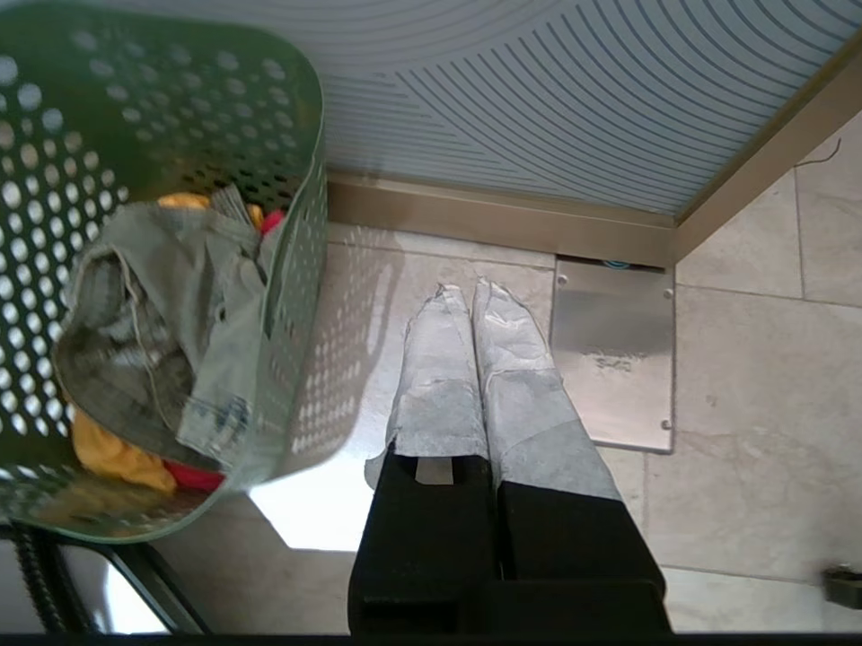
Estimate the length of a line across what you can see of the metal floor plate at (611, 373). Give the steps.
True size ≈ 23.2 cm
Edge pixels: (610, 445), (613, 268)
Size in the image = sqrt((613 - 610)^2 + (445 - 268)^2) = 177 px
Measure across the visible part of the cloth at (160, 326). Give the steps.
True size ≈ 24.6 cm
Edge pixels: (145, 449), (175, 208)
Size in the image = sqrt((175 - 145)^2 + (449 - 208)^2) = 243 px
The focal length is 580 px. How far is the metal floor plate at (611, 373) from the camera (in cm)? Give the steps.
Depth = focal length * true size / size in the image = 580 * 23.2 / 177 = 76.0 cm
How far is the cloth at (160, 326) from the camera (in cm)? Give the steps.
Depth = focal length * true size / size in the image = 580 * 24.6 / 243 = 58.7 cm
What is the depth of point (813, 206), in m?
0.80
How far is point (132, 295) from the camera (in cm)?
55.0
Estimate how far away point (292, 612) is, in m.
0.64
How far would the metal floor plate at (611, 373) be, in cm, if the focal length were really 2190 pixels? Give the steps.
Depth = focal length * true size / size in the image = 2190 * 23.2 / 177 = 287.1 cm
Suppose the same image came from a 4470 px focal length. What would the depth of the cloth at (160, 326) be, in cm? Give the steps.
Depth = focal length * true size / size in the image = 4470 * 24.6 / 243 = 452.5 cm
